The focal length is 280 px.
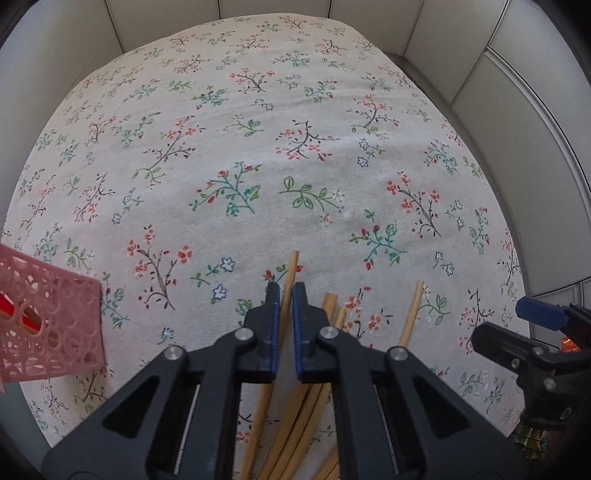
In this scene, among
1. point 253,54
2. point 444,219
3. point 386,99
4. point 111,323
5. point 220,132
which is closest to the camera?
point 111,323

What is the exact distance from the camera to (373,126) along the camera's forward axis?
18.8cm

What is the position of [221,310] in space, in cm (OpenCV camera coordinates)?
(-3.8, 4.7, 12.8)

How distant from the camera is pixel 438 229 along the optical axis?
15.2cm

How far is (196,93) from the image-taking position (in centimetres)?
20.2

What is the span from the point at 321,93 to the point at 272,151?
99 millimetres

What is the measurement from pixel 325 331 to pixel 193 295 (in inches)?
3.60

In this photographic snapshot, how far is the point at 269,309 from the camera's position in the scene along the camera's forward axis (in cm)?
8.7

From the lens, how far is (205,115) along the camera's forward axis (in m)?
0.188

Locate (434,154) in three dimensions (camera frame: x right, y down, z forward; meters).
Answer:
(0.146, -0.075, 0.178)

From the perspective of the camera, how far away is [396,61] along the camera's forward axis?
758 millimetres

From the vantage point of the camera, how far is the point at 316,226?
0.149m

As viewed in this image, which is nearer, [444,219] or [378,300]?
[378,300]

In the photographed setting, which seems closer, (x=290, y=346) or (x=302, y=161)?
(x=290, y=346)

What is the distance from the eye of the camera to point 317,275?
0.138 metres

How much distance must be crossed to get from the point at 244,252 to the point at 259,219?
0.96 inches

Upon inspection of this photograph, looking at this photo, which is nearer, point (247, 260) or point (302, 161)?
point (247, 260)

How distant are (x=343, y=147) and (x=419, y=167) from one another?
2.86 inches

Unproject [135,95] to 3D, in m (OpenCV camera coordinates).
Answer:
(-0.188, -0.172, 0.204)

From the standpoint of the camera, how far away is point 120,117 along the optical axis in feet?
0.626

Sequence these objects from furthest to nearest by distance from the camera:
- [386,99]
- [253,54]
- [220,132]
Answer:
[253,54], [386,99], [220,132]

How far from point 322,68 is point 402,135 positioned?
133 millimetres

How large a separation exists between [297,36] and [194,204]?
1.051 ft
